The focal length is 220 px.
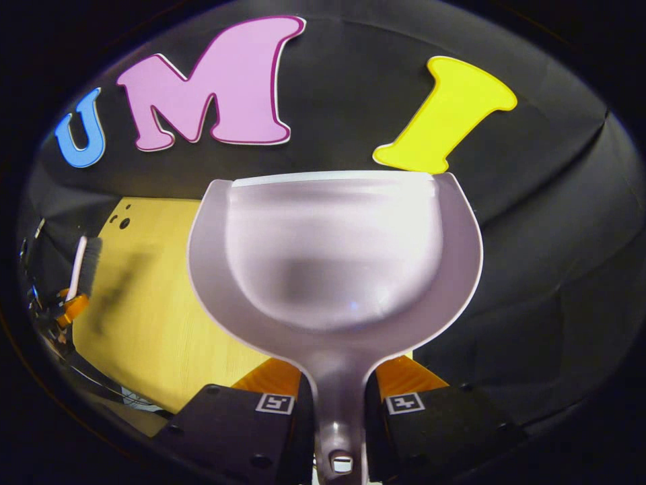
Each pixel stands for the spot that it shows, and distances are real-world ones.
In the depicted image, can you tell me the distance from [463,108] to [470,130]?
2.17 inches

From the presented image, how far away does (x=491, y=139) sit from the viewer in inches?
10.18

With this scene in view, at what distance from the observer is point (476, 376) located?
19.46 inches

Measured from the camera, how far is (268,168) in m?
0.442

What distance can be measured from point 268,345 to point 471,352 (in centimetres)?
83.3

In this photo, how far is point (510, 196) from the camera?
0.396 m

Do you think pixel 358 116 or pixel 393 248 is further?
pixel 358 116

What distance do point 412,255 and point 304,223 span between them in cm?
9.0

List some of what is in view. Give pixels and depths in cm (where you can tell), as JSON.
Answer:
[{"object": "broom", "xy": [84, 263]}, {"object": "table", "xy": [159, 317], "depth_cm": 41.5}, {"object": "dustpan", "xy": [334, 263], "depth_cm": 16.0}]

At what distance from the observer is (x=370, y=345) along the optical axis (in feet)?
0.379

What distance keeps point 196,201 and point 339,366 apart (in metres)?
0.712

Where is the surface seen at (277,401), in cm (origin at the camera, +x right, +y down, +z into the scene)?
(-1.9, 7.1, 6.1)

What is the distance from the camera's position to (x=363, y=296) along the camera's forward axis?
148 millimetres

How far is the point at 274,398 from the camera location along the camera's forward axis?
0.064 metres

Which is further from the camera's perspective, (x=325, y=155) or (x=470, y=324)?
(x=470, y=324)

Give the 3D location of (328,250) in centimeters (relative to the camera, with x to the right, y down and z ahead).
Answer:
(0.4, 0.7, 16.4)

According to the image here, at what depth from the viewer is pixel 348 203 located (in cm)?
17.1

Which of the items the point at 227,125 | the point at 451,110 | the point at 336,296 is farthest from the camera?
the point at 227,125
